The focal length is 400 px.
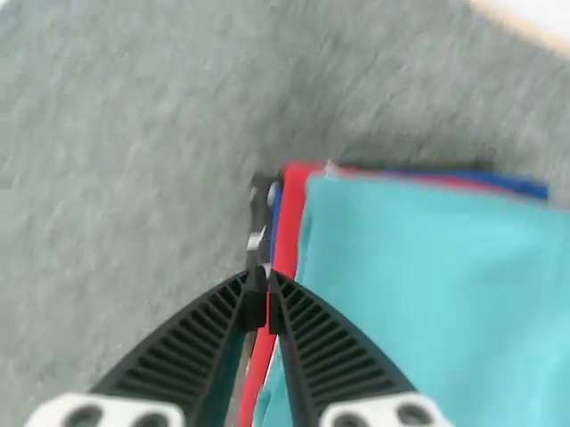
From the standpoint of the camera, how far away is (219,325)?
0.346ft

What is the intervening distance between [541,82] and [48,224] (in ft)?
1.131

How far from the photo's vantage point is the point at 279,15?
0.956ft

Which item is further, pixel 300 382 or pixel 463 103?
pixel 463 103

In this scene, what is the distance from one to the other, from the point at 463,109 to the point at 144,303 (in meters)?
0.244

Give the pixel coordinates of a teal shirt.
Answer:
(445, 338)

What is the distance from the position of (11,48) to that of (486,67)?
14.00 inches

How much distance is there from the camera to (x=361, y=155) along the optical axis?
0.870 ft

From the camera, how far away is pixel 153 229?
27.2cm

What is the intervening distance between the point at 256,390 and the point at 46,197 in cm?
20.4

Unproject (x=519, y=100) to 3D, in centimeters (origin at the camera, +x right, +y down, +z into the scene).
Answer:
(14.6, -7.3, 26.0)

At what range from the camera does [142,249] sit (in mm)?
270

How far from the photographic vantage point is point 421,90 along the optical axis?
269 mm

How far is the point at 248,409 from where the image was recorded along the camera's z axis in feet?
0.656

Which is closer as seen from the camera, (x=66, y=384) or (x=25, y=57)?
(x=66, y=384)

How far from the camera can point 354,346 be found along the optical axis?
94mm

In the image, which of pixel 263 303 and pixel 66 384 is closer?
pixel 263 303

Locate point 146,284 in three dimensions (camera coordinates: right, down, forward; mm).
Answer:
(-97, 46, 265)
